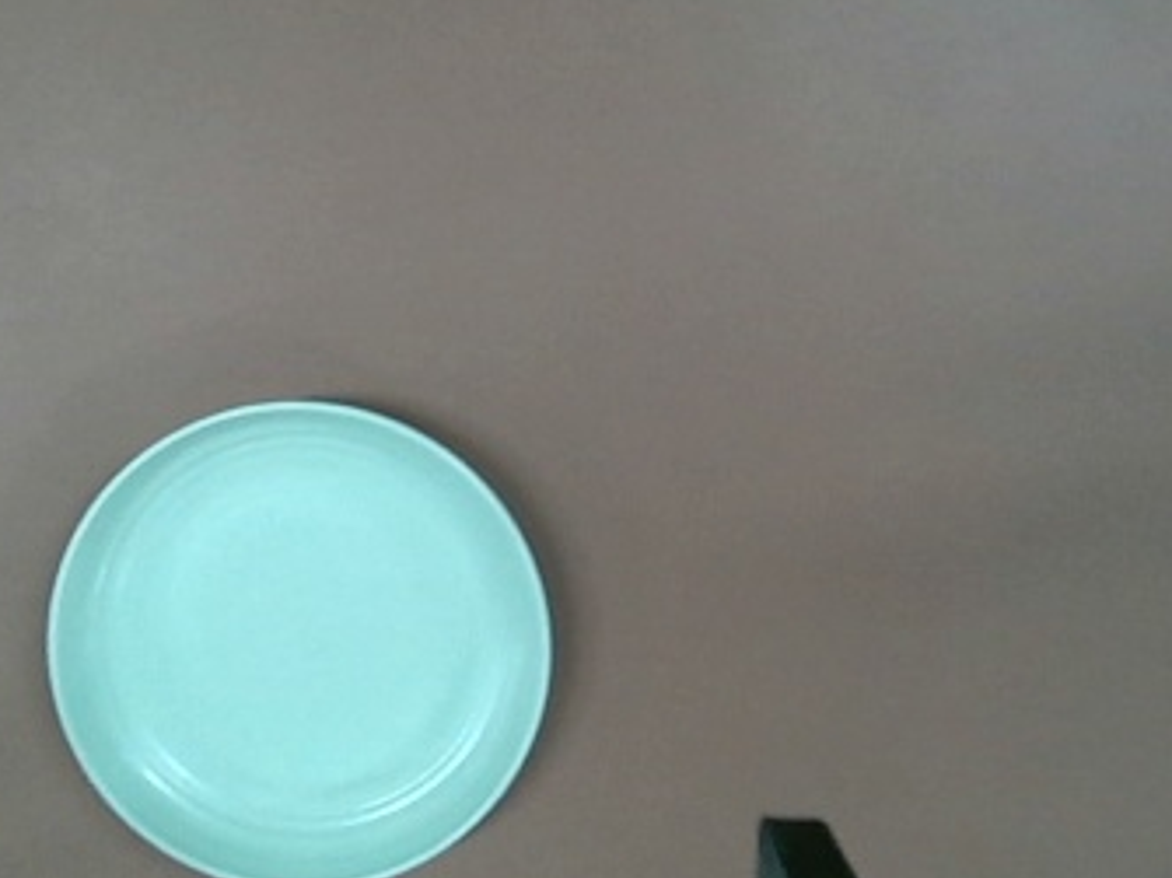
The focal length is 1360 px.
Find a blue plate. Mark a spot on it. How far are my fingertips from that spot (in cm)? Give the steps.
Where the fingertips would meet: pixel (370, 848), depth: about 16.4 cm
Blue plate: pixel (299, 627), depth: about 55.5 cm
Ahead = object depth - fingertip depth = 55.5 - 16.4 = 39.1 cm
Right of the fingertips: about -5.5 cm
Down from the fingertips: about 5.2 cm
Distance = sqrt(ahead^2 + right^2 + down^2) = sqrt(39.1^2 + (-5.5)^2 + 5.2^2) = 39.8 cm
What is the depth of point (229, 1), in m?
0.54
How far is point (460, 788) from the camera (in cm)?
54.8
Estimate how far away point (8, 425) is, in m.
0.56
